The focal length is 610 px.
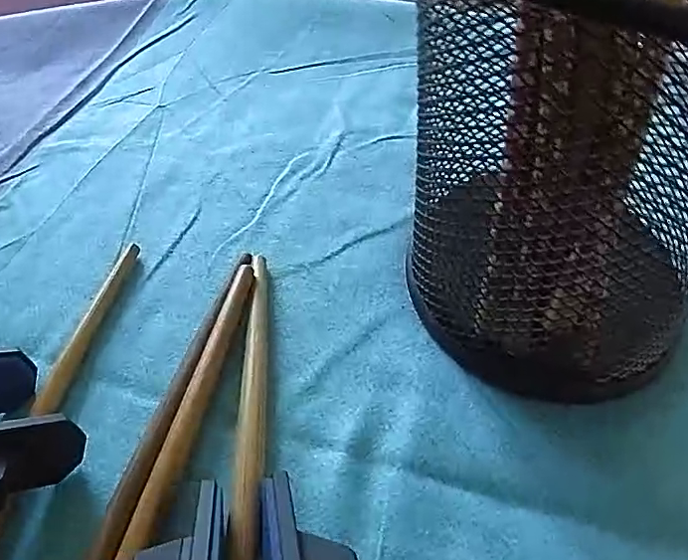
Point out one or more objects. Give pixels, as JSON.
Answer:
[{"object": "black mesh cup", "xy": [583, 218]}]

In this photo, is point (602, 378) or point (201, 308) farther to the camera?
point (201, 308)

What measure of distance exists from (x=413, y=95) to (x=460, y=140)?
0.421 ft

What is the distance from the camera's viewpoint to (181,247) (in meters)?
0.18

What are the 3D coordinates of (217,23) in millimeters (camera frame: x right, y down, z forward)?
(-59, -130, 284)

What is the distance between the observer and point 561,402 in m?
0.14

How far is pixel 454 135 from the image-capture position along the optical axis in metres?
0.12

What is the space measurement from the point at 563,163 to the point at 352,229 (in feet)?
0.30

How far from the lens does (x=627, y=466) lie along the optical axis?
0.422 ft

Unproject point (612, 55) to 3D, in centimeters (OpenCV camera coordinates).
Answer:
(4.2, -3.5, 8.3)

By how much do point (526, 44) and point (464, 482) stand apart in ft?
0.29

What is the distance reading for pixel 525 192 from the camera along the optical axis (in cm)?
11.2

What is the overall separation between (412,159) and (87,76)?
0.551 ft

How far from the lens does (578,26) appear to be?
8.2 cm

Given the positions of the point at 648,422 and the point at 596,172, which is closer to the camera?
the point at 596,172

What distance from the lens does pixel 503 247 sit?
0.12 meters

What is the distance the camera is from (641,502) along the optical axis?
122mm
